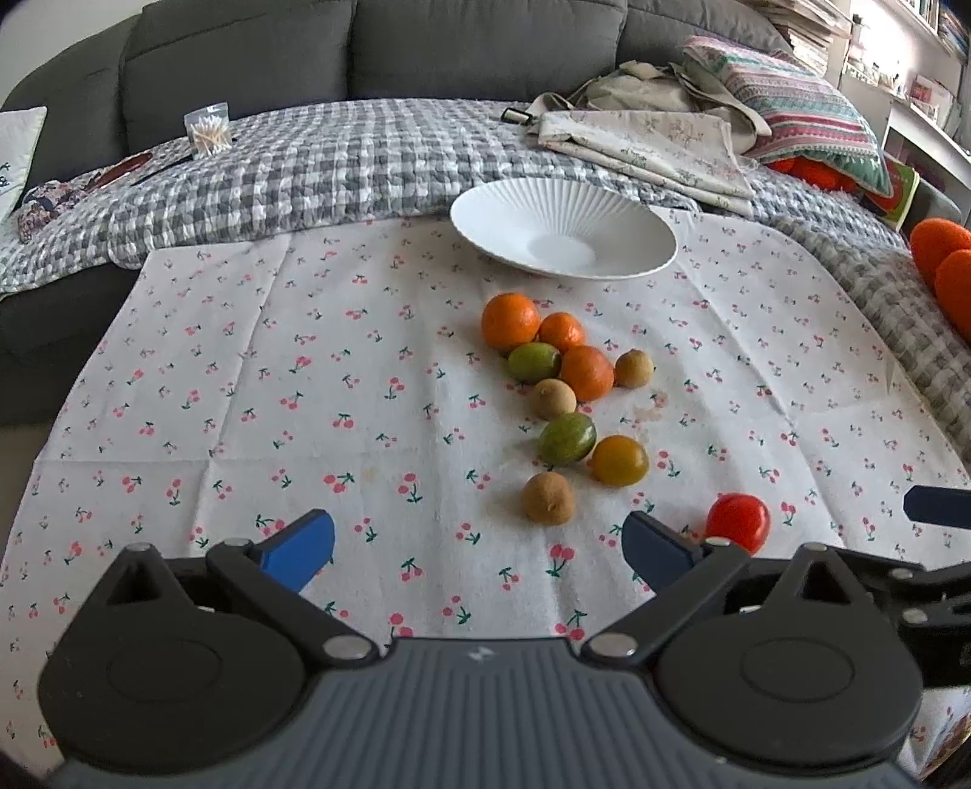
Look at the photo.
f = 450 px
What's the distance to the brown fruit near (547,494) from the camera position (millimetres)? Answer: The brown fruit near (547,494) has a depth from the camera of 224 millimetres.
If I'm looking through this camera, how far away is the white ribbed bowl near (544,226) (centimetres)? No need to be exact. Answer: The z-distance from the camera to the white ribbed bowl near (544,226) is 44 centimetres.
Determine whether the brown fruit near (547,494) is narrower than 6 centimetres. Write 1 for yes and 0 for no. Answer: 1
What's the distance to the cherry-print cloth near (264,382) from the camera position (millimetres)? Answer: Looking through the camera, the cherry-print cloth near (264,382) is about 299 millimetres away.
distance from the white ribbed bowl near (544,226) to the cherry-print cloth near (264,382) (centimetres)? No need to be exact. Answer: Measured point to point, the white ribbed bowl near (544,226) and the cherry-print cloth near (264,382) are 32 centimetres apart.
